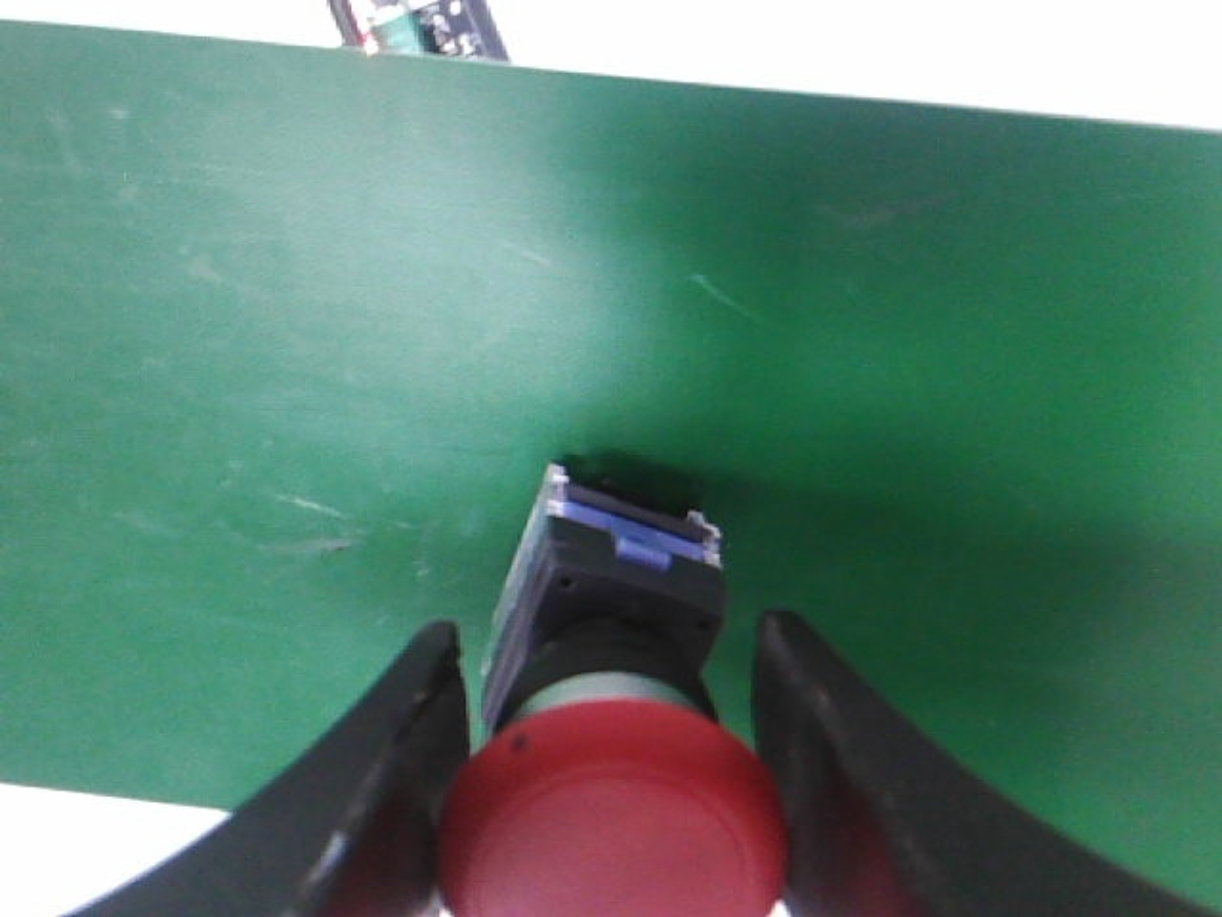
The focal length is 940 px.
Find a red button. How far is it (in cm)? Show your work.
Pixel: (604, 807)
Edge pixels: (445, 808), (779, 808)
Apparent span = 779 − 445 = 334 px
Real span ≈ 3.2 cm
Depth = focal length × real span ÷ apparent span = 940 × 3.2 ÷ 334 = 9.0 cm
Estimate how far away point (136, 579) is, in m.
0.181
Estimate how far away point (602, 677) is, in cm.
10.2
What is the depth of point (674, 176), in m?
0.156
